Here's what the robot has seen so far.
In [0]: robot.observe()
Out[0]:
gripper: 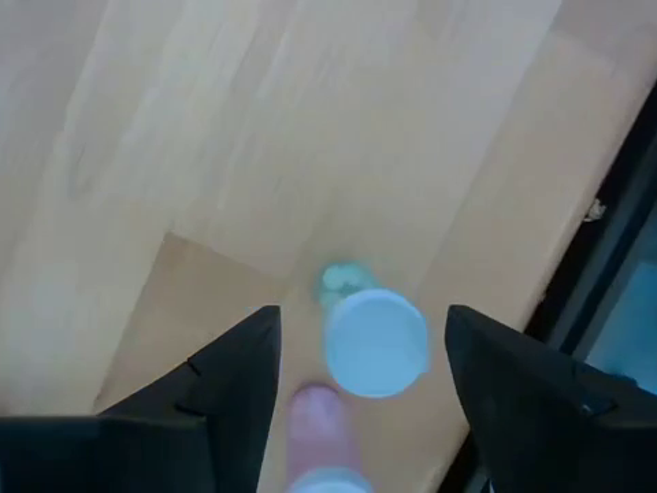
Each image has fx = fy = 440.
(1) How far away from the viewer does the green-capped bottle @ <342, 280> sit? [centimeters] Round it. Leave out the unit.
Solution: 16
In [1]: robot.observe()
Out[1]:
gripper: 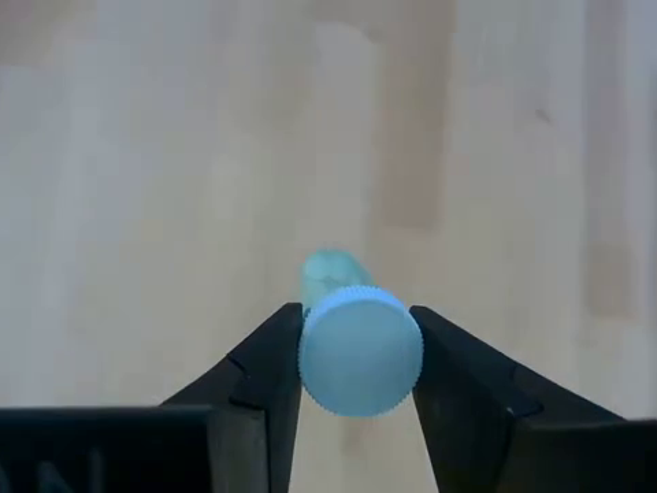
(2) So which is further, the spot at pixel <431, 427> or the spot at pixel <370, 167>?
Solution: spot at pixel <370, 167>
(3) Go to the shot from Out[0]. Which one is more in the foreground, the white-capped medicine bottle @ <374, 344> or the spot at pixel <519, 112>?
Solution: white-capped medicine bottle @ <374, 344>
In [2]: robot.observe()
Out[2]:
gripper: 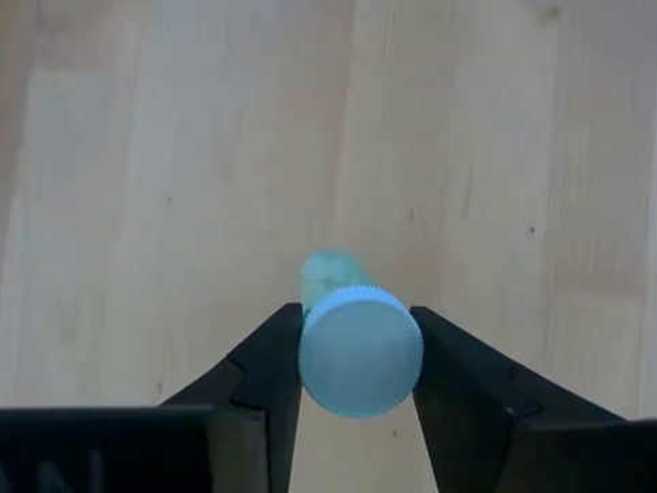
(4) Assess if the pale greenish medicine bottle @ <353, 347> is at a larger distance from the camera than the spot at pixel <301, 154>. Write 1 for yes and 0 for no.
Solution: 0
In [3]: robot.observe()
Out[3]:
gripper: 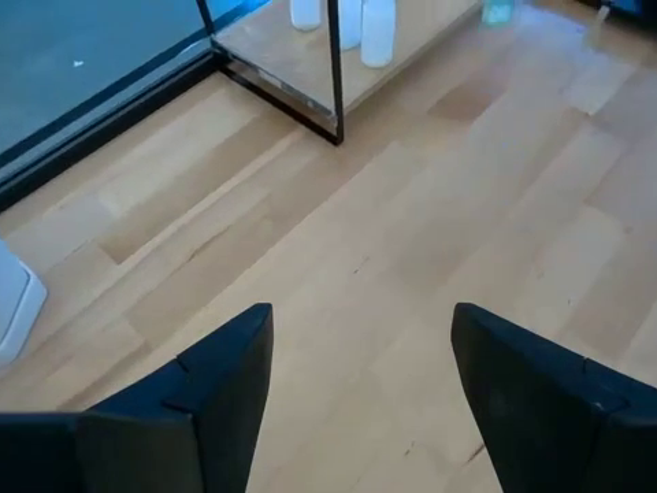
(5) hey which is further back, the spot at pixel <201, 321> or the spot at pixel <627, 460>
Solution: spot at pixel <201, 321>
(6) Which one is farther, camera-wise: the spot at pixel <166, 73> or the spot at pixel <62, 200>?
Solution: spot at pixel <166, 73>
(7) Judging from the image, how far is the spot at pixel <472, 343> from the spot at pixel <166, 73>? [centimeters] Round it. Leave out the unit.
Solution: 54
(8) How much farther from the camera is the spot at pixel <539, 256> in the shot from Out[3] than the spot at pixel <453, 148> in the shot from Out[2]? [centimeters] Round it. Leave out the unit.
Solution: 20
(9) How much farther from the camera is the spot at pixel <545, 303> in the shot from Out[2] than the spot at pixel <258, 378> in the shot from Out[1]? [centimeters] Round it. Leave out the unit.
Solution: 13
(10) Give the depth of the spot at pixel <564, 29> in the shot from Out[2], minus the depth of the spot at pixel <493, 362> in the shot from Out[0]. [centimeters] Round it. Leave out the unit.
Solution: 13
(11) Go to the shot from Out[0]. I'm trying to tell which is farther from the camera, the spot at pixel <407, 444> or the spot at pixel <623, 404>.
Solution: spot at pixel <407, 444>
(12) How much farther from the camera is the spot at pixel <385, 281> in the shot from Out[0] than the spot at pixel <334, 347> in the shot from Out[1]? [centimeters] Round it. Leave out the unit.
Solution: 8
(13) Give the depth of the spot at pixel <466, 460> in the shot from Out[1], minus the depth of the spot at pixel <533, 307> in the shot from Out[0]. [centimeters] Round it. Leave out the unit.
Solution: -11
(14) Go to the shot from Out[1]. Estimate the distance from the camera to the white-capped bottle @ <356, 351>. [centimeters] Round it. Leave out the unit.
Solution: 9
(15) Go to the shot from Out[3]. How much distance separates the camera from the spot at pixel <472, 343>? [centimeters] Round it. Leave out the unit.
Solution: 9
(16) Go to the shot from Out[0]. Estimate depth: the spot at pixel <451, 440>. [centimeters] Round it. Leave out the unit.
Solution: 19
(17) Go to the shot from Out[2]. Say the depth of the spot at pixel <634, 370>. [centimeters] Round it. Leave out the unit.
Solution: 20
